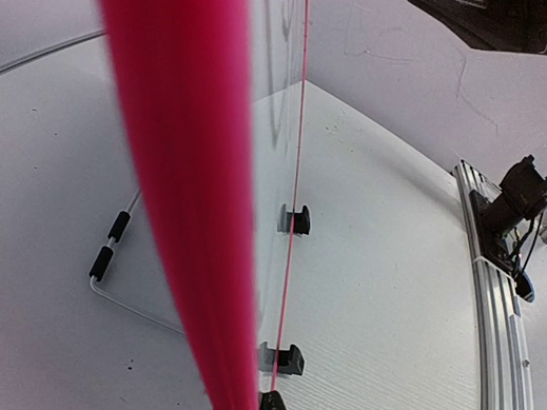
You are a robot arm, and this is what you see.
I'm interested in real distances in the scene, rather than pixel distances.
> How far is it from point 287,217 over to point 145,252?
It's about 15.4 cm.
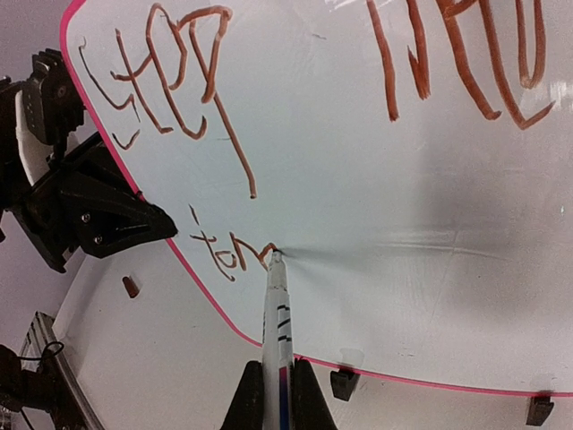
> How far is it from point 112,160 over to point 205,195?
It's about 9.3 cm.
